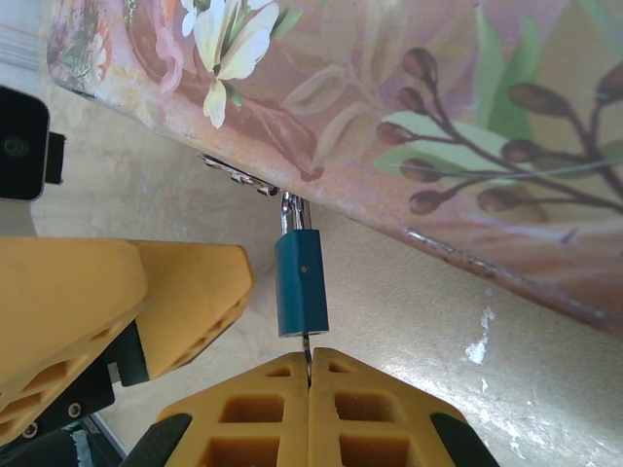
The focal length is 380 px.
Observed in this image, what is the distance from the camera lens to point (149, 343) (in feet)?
0.493

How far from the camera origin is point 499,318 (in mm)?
118

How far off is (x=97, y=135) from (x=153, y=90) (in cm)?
30.9

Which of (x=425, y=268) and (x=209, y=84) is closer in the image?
(x=209, y=84)

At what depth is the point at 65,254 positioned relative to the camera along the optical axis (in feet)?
0.271

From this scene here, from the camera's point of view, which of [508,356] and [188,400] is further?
[508,356]

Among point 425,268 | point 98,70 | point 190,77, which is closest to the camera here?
point 190,77

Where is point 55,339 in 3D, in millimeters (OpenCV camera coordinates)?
(-52, 22, 78)

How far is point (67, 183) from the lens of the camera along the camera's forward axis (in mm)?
414

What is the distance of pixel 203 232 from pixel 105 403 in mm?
107

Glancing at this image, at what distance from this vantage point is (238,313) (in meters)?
0.148

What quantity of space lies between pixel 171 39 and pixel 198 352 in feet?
0.387

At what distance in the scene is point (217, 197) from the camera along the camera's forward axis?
0.221 meters

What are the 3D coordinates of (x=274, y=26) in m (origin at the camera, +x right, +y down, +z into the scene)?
(-0.006, -0.034, 0.064)

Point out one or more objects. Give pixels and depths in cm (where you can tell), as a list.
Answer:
- padlock (300,284): 8.9 cm
- key (308,347)

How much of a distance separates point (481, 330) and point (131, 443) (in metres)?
0.301

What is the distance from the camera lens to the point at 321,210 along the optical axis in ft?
0.550

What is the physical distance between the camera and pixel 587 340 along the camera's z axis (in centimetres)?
10.3
